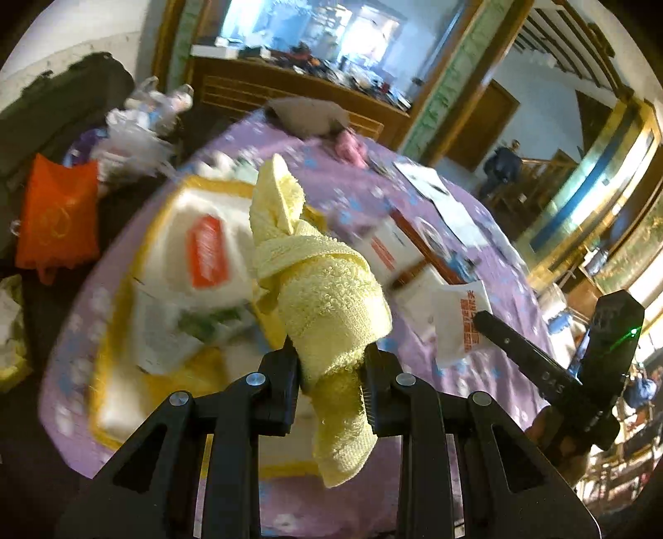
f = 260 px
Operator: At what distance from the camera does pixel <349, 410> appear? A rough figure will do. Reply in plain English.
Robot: It's 9cm away.
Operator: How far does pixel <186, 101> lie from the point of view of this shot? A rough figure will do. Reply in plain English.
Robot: I'd estimate 80cm.
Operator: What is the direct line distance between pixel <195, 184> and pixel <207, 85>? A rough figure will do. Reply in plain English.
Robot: Approximately 121cm.
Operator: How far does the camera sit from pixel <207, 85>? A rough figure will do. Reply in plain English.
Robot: 96cm or so.
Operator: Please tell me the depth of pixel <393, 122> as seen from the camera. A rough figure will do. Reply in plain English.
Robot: It's roughly 115cm from the lens.
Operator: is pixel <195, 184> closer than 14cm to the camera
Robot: No
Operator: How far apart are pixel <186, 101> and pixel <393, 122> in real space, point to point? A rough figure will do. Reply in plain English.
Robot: That's roughly 102cm.
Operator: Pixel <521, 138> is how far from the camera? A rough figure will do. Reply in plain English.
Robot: The camera is 309cm from pixel <521, 138>.
